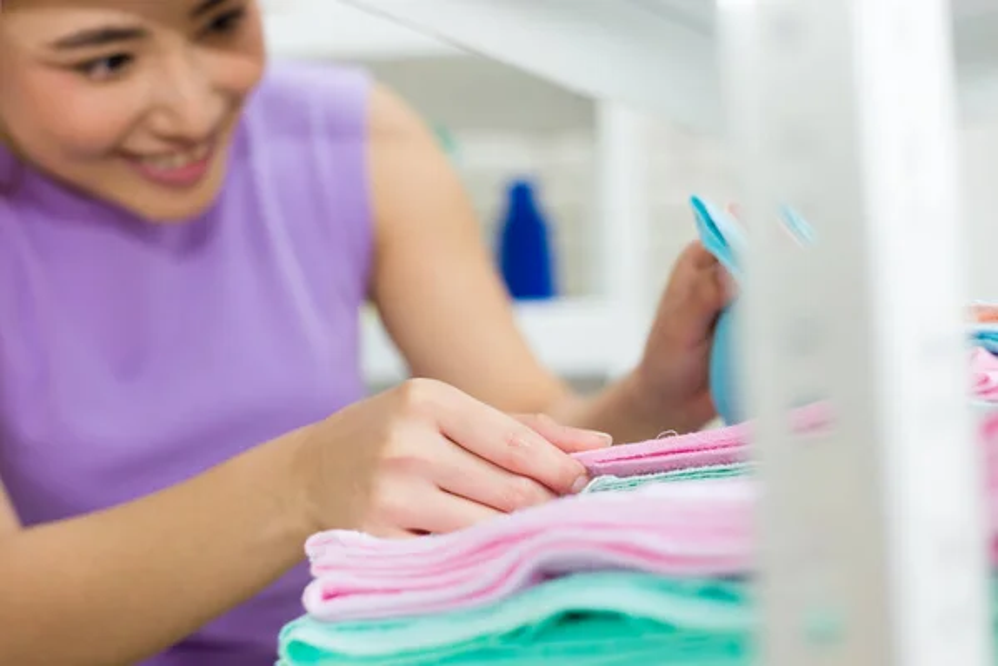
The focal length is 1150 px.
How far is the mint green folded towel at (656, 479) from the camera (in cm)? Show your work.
Edge pixels: (586, 486), (750, 470)
Physical span ~ 5.3 cm
Apparent span = sqrt((750 - 586)**2 + (486 - 470)**2) = 165 px
Depth = focal length * physical span / apparent span = 1150 * 5.3 / 165 = 36.9 cm
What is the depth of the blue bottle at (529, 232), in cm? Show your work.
Edge pixels: (515, 180), (530, 299)
Physical span ~ 13.3 cm
Apparent span = sqrt((530 - 515)**2 + (299 - 180)**2) = 120 px
Depth = focal length * physical span / apparent span = 1150 * 13.3 / 120 = 127.5 cm
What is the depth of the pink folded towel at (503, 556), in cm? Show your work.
Edge pixels: (313, 576), (750, 522)
Physical span ~ 12.0 cm
Apparent span = sqrt((750 - 313)**2 + (576 - 522)**2) = 440 px
Depth = focal length * physical span / apparent span = 1150 * 12.0 / 440 = 31.4 cm
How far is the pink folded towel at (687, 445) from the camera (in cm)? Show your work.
Edge pixels: (587, 472), (829, 420)
Physical span ~ 8.4 cm
Apparent span = sqrt((829 - 587)**2 + (472 - 420)**2) = 248 px
Depth = focal length * physical span / apparent span = 1150 * 8.4 / 248 = 39.0 cm
